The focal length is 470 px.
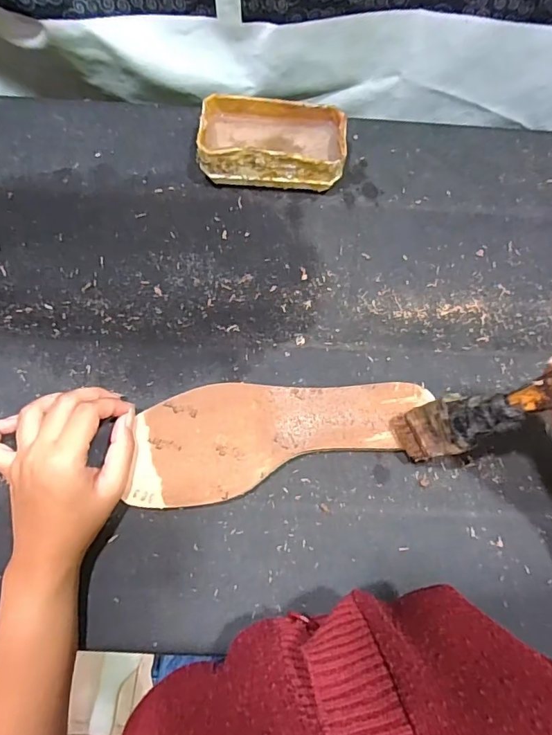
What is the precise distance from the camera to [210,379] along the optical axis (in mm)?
381

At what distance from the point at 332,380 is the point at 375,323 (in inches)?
3.14

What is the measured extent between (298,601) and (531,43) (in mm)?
699

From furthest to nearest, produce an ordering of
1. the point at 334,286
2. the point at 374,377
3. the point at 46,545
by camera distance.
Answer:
the point at 334,286 > the point at 374,377 > the point at 46,545

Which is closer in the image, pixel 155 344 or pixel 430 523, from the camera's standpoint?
pixel 430 523

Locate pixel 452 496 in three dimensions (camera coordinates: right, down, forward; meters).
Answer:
(0.135, 0.099, 0.360)

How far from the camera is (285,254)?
17.36 inches

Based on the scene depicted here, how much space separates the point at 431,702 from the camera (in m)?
0.189

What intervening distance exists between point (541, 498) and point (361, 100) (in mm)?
592

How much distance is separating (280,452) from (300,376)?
67 mm

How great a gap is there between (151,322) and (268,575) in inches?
8.91

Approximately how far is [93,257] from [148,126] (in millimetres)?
135

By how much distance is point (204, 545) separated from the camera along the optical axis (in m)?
0.343

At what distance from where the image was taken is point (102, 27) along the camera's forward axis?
0.554 metres

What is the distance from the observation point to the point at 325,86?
0.645m

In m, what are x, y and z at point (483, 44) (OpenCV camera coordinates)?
(0.267, -0.415, 0.603)

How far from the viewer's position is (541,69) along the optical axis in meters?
0.617

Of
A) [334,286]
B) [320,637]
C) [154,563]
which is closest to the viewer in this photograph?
[320,637]

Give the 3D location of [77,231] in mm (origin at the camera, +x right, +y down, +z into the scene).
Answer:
(-184, -126, 437)

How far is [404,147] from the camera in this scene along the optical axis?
450mm

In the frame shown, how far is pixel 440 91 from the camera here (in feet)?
2.191

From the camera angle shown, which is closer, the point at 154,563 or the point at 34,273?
the point at 154,563

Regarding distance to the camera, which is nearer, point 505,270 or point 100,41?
point 505,270
